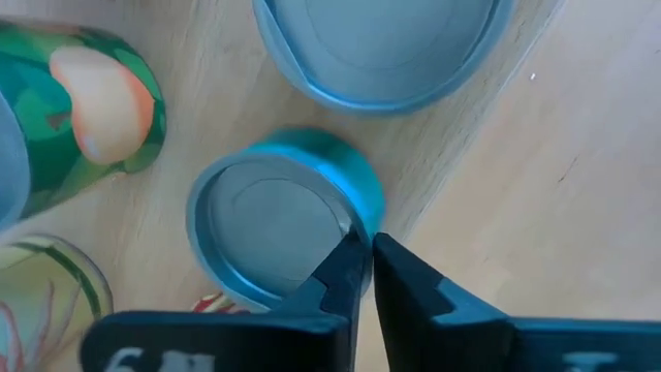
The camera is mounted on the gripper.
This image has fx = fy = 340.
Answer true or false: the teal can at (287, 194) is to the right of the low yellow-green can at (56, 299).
true
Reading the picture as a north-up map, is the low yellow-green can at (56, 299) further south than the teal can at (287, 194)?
yes
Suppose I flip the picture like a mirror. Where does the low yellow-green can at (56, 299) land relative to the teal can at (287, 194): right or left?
right
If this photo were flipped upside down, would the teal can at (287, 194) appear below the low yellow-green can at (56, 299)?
yes
